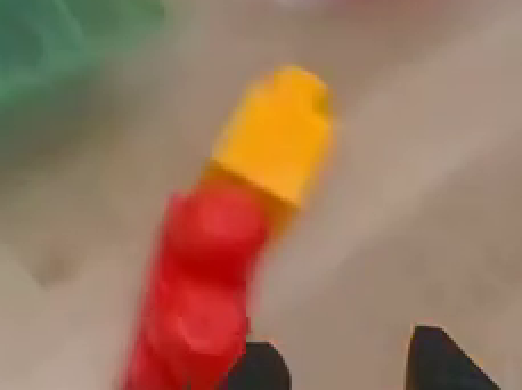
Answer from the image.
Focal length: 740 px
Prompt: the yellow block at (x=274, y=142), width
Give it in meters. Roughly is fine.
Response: 0.03 m

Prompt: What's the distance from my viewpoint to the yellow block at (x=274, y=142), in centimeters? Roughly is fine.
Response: 23 cm

